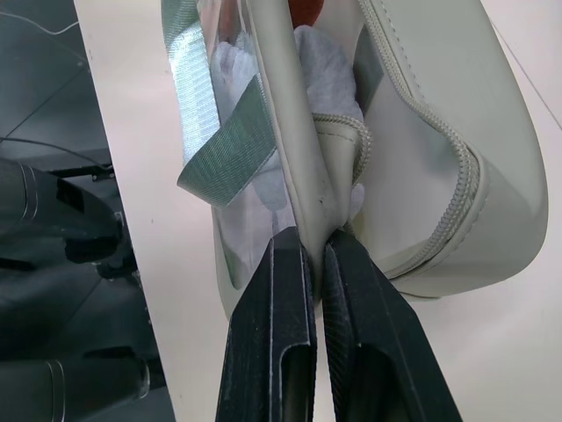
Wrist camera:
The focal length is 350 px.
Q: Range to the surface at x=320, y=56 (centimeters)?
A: 12.9cm
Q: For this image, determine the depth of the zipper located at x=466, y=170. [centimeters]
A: 8.9cm
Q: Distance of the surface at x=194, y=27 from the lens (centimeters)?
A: 17.9cm
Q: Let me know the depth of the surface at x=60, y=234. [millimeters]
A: 507mm
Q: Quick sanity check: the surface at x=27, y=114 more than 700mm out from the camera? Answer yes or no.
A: Yes
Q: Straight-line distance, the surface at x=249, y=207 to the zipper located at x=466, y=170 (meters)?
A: 0.082m
